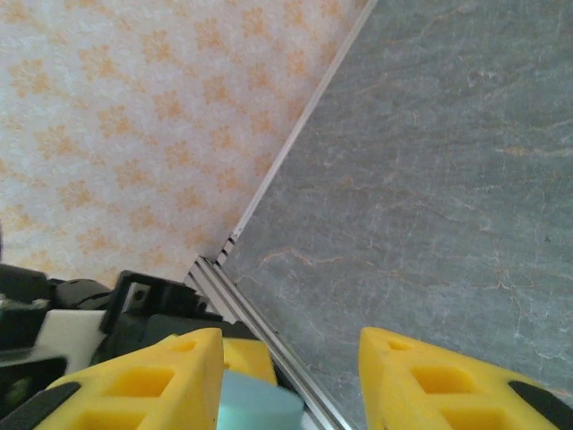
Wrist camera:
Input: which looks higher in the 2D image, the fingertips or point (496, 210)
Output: Point (496, 210).
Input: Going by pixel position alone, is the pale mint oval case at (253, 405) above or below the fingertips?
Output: Below.
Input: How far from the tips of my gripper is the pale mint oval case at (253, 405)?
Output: 30 millimetres.
